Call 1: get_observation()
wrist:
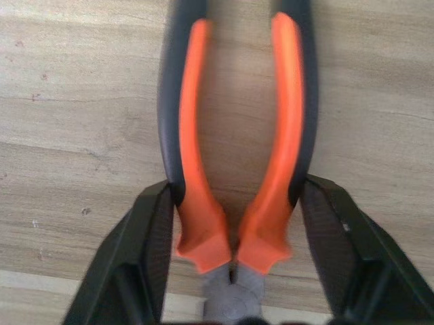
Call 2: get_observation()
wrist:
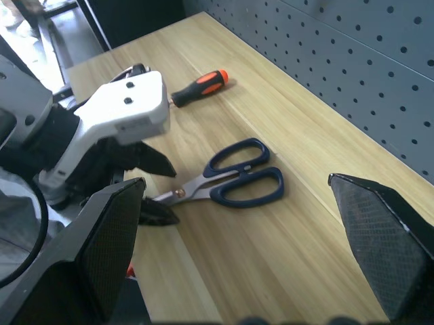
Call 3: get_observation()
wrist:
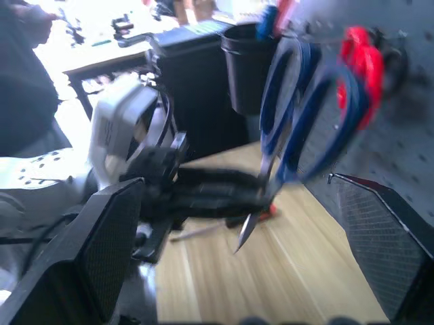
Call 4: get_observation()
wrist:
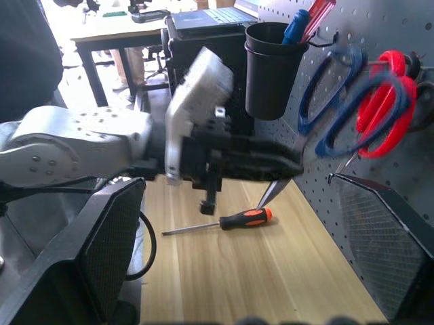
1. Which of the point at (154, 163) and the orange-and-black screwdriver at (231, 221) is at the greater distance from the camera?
The orange-and-black screwdriver at (231, 221).
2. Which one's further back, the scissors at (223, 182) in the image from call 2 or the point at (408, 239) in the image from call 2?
The scissors at (223, 182) in the image from call 2.
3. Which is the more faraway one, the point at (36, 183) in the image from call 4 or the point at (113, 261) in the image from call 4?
The point at (36, 183) in the image from call 4.
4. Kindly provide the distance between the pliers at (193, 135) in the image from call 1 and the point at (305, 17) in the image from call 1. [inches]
2.1 inches.
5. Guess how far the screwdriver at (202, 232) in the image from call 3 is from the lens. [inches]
17.4 inches.
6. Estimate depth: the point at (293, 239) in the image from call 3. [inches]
15.7 inches.
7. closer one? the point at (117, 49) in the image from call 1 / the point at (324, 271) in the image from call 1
The point at (324, 271) in the image from call 1.
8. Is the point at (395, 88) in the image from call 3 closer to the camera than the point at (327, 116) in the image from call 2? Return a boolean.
True
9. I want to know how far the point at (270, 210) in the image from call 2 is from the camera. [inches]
10.3 inches.
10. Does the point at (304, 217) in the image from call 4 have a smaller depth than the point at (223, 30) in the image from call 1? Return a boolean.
False
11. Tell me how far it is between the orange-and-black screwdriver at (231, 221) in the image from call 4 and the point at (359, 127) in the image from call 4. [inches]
9.5 inches.
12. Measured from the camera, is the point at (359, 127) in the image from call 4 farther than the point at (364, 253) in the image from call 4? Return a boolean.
True
